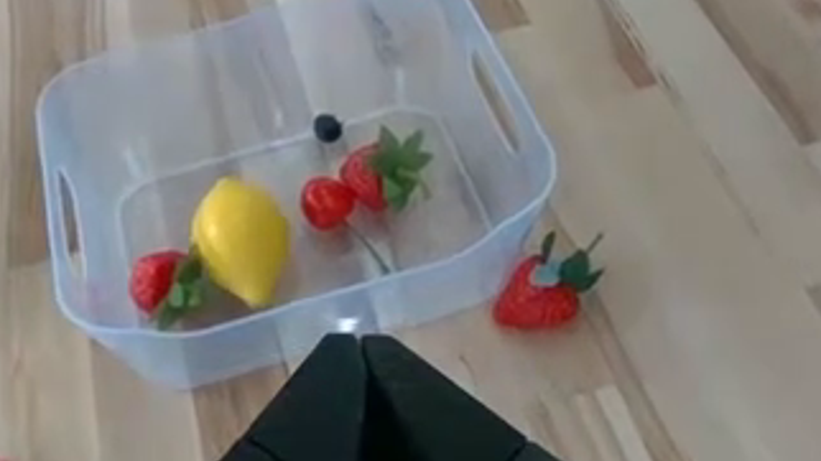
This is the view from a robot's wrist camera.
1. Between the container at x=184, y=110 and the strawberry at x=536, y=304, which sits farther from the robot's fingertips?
container
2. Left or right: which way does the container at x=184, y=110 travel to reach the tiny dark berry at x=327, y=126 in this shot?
right
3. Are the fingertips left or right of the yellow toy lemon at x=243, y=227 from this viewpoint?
right
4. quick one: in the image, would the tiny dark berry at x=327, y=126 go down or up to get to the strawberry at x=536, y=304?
down
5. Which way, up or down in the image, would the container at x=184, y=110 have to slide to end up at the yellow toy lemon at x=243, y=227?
down
